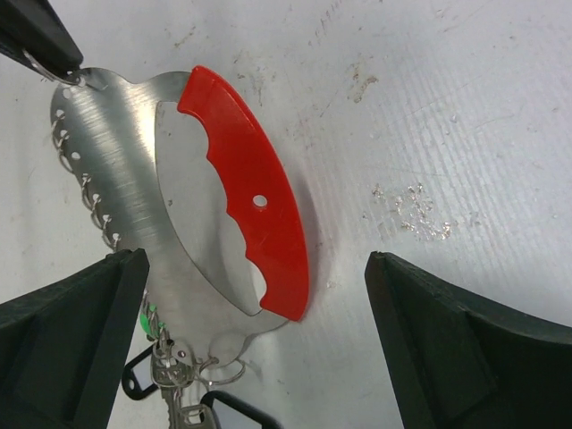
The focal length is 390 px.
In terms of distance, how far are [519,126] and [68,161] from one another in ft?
0.615

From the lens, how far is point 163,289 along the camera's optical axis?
0.584 ft

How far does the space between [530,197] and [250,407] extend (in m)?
0.152

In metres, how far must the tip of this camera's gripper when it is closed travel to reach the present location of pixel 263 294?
0.044

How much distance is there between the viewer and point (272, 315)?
0.184m

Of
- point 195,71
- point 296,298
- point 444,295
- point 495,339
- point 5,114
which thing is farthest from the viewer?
point 5,114

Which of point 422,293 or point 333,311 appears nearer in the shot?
point 422,293

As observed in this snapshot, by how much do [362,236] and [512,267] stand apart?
59 mm

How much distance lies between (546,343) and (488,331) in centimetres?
1.4

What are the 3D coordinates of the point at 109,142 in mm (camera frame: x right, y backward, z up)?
(-73, -157, 30)

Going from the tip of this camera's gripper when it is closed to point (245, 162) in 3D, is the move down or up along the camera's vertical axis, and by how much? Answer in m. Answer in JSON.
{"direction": "up", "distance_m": 0.039}

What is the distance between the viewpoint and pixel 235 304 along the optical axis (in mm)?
187

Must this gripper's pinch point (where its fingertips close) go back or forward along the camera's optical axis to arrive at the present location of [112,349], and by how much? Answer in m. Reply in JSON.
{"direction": "back", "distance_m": 0.032}

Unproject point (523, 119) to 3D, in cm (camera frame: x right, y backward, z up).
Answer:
(9.5, -16.0, 3.8)

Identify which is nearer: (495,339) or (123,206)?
(495,339)

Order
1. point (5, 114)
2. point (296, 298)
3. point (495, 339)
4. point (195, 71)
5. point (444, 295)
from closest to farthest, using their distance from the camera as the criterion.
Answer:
point (495, 339), point (444, 295), point (195, 71), point (296, 298), point (5, 114)

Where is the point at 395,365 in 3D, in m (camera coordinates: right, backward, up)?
(0.035, -0.125, -0.048)

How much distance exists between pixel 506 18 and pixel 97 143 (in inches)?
7.14

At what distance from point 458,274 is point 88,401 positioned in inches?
5.43

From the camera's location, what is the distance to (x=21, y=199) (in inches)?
11.90

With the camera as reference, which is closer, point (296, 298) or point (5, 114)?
point (296, 298)

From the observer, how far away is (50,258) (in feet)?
0.894

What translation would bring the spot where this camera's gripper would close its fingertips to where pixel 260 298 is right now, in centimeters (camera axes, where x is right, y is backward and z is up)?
(0.0, -3.8, -2.2)

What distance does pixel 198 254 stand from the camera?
0.216m

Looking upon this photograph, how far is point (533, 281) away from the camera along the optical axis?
14.8cm

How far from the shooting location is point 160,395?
0.209 metres

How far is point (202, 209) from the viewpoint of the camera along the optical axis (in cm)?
22.1
